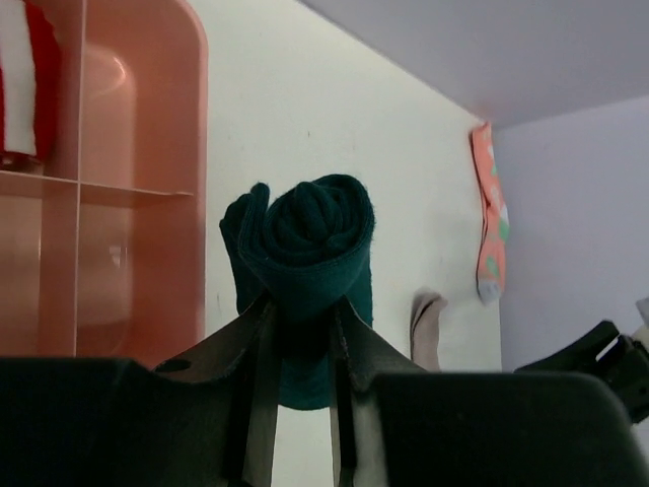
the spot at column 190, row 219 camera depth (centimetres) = 24.4
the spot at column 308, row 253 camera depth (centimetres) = 12.1
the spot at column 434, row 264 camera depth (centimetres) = 65.1
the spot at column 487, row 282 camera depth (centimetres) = 78.1
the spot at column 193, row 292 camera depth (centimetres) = 24.1
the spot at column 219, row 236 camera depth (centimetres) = 34.4
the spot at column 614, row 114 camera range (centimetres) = 77.0
